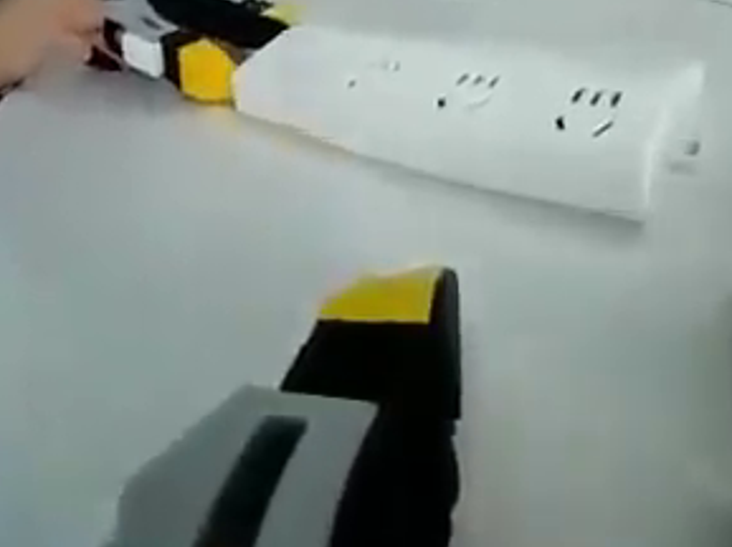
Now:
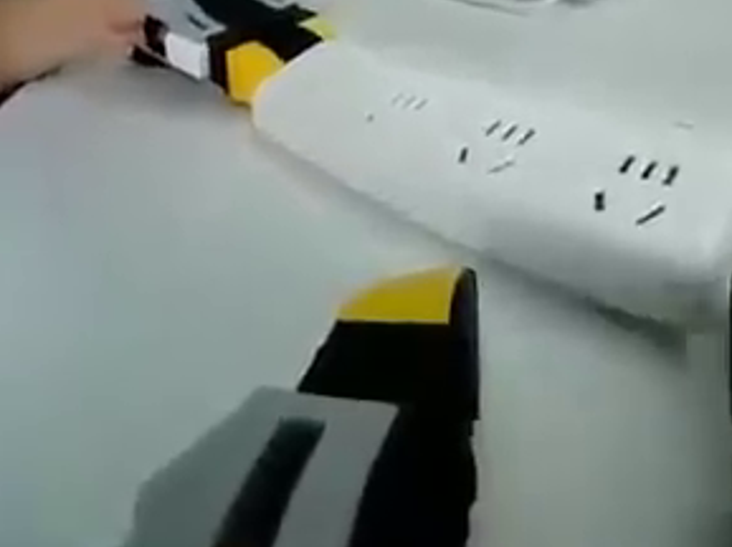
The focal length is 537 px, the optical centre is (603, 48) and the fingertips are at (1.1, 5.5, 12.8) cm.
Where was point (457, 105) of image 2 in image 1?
[431, 64]
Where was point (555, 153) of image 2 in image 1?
[521, 92]
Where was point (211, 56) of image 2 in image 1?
[164, 55]
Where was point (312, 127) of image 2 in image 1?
[295, 98]
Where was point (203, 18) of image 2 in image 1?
[157, 20]
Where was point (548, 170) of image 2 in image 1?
[515, 106]
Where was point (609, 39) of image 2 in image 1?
[562, 13]
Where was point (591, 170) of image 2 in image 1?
[551, 102]
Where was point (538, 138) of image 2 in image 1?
[504, 82]
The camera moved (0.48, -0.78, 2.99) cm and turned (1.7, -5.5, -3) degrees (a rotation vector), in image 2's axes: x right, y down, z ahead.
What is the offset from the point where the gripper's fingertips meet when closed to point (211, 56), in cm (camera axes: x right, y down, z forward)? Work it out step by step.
Same point in image 1: (164, 55)
Lens distortion: too large to triangulate
Depth ≈ 22.5 cm
Right of the camera ≈ -20.4 cm
Down from the camera ≈ 0.4 cm
Offset = (right, down, depth) - fingertips = (-20.4, 0.4, 22.5) - (1.1, 5.5, 12.8) = (-21.5, -5.1, 9.7) cm
Between the fingers? no
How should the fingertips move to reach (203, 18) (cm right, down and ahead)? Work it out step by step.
Same point in image 1: (157, 20)
Lens distortion: too large to triangulate
Depth ≈ 23.9 cm
Right of the camera ≈ -22.4 cm
Down from the camera ≈ -1.7 cm
Offset = (right, down, depth) - fingertips = (-22.4, -1.7, 23.9) - (1.1, 5.5, 12.8) = (-23.5, -7.2, 11.1) cm
Between the fingers? no
